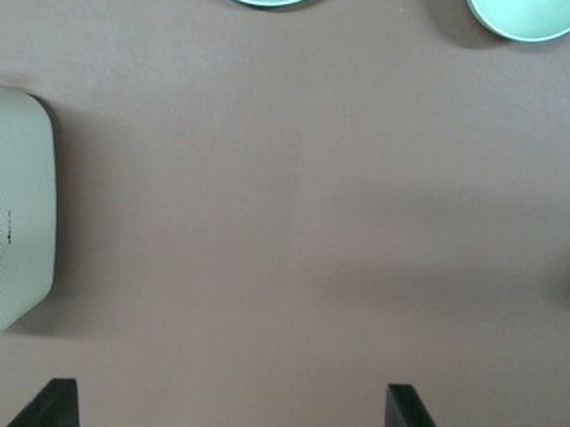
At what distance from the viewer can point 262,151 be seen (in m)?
0.587

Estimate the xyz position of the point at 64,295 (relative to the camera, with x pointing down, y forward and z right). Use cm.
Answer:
(9.9, 61.9, -26.7)

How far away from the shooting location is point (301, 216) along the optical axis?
601 mm

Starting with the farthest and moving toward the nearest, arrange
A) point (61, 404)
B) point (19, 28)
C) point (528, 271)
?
point (528, 271) → point (19, 28) → point (61, 404)

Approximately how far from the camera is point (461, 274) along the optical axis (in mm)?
614

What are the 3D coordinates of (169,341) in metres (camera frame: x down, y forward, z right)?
(0.156, 0.630, -0.141)

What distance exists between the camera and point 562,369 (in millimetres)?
636

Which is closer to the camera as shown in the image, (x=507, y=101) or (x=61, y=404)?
(x=61, y=404)

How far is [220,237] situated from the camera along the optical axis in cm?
60.6

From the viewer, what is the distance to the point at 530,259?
24.04 inches

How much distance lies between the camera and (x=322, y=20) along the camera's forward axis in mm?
562

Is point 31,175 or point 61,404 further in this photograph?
point 31,175

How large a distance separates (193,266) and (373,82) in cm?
29.2

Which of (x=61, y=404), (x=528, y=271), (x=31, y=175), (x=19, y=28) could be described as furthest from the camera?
(x=528, y=271)

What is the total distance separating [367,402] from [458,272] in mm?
194

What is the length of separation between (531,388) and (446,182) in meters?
0.278

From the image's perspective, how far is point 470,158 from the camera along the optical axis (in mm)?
589

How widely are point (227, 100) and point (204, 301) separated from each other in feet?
0.774

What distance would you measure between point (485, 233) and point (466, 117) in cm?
13.4

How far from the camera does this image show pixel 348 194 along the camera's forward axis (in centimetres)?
59.6

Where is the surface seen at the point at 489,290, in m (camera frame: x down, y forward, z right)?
(0.090, 0.617, 0.239)

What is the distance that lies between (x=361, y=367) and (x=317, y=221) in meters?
0.188

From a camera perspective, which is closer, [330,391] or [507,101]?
[507,101]
